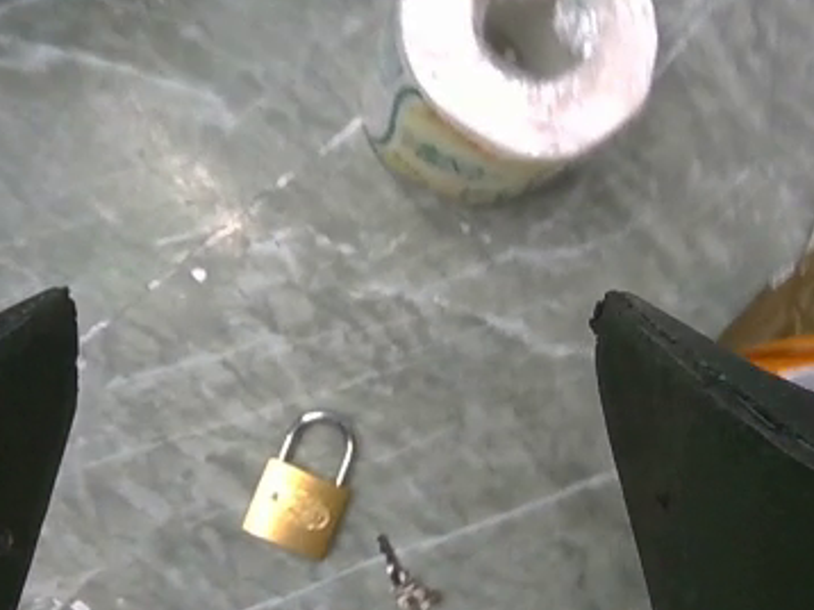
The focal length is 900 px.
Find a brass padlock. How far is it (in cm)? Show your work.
Position in the image: (296, 508)
Edges: (282, 544), (336, 414)
Span in the image = √((336 - 282)² + (544 - 414)²) = 141 px
Physical span ≈ 5.7 cm
Distance from the camera = focal length × physical span / span in the image = 900 × 5.7 / 141 = 36.4 cm
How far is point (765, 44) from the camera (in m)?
0.450
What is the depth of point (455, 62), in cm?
32.4
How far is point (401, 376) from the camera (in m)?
0.394
